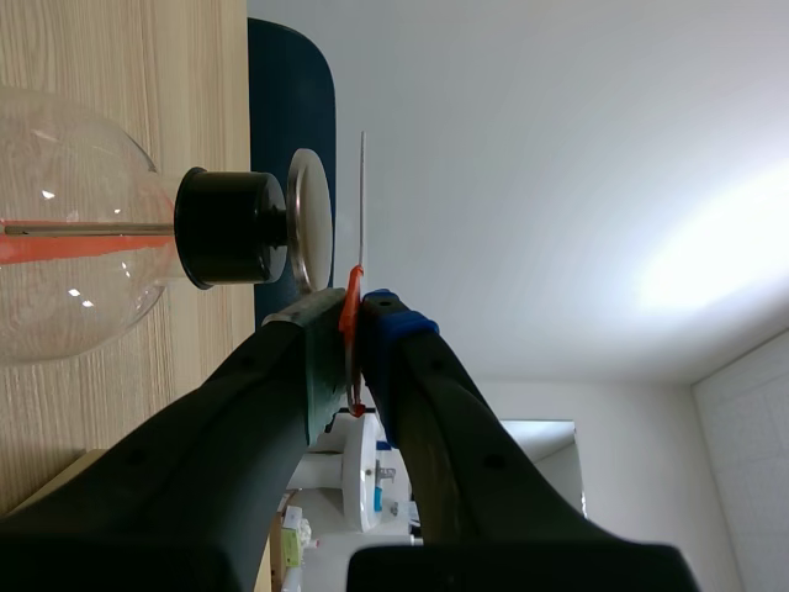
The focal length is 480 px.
Prompt: Work out how far the black stopper is from the camera's viewpoint.
1: 6 in
2: 3 in
Response: 1

Prompt: check: width of the black stopper < 0.56 in?
1: No
2: Yes
Response: 1

